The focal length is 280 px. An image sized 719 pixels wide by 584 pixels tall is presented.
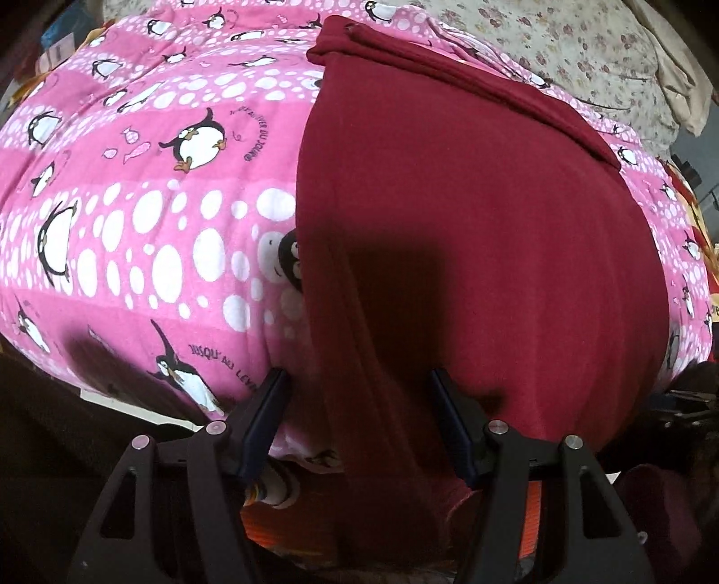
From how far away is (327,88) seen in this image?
14.0 cm

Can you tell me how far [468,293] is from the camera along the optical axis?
0.389 feet

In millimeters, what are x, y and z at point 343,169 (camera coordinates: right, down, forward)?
(-8, -61, 118)

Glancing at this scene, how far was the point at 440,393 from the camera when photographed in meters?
0.095

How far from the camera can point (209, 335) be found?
106 millimetres

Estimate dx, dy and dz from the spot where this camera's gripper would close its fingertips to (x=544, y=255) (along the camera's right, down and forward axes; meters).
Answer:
(0.109, -0.062, 0.005)

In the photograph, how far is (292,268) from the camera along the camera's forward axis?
0.110 m

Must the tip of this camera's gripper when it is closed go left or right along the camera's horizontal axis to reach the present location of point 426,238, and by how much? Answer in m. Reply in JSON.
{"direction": "right", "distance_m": 0.030}

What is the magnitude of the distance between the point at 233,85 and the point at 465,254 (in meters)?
0.200

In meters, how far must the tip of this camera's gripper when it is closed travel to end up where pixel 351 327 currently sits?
0.040

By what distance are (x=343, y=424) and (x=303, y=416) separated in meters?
0.041

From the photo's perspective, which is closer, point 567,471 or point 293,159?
point 567,471

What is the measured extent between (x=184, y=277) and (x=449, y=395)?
115 millimetres

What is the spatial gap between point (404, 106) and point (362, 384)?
166 mm

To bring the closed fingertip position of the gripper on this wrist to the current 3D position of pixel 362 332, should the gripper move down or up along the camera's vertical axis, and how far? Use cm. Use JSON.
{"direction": "up", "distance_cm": 2.4}

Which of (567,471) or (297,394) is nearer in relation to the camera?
(567,471)

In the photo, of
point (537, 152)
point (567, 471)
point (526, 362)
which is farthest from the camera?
point (537, 152)

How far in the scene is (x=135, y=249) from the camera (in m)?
0.098

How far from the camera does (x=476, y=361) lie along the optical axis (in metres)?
0.115

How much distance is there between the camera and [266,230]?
110mm

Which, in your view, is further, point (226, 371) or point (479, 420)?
point (226, 371)

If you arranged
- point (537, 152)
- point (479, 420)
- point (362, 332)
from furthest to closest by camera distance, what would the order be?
point (537, 152), point (362, 332), point (479, 420)

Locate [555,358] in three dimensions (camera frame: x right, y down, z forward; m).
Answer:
(0.111, 0.032, 0.125)

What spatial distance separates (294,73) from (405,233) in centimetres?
16.8

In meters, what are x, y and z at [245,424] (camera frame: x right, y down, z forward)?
(-0.036, 0.039, 0.076)

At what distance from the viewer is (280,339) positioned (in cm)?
11.0

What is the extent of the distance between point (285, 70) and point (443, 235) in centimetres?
18.9
